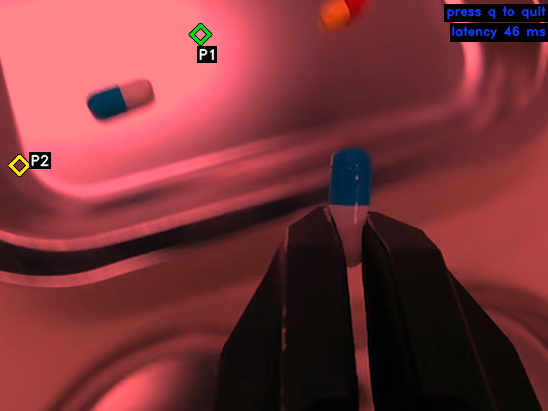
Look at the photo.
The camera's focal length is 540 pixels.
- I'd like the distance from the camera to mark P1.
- Approximately 7.2 inches.
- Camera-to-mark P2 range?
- Approximately 6.4 inches.
